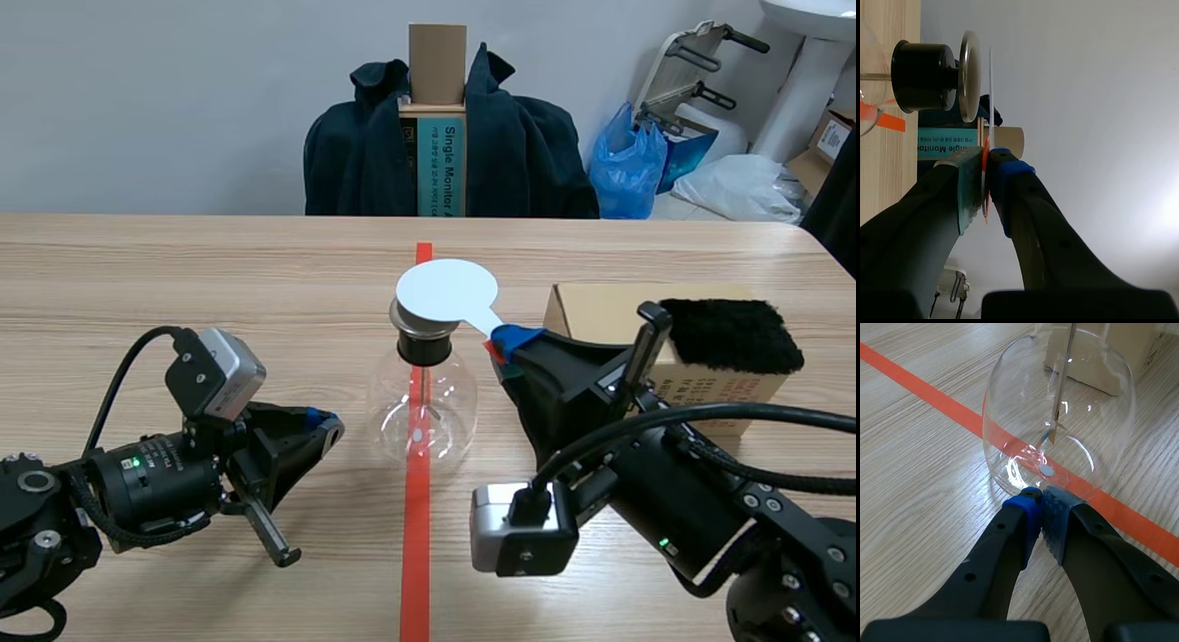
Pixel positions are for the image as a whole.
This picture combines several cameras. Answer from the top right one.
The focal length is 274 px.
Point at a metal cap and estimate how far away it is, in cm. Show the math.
Pixel: (968, 76)
Opposite edges: (969, 30), (969, 122)
Size in pixels = 122 − 30 = 92 px
Physical size ≈ 4.7 cm
Depth = focal length × physical size ÷ size in pixels = 274 × 4.7 ÷ 92 = 14.0 cm
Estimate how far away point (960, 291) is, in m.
2.15
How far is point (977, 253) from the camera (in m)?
1.98
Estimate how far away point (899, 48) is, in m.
0.14
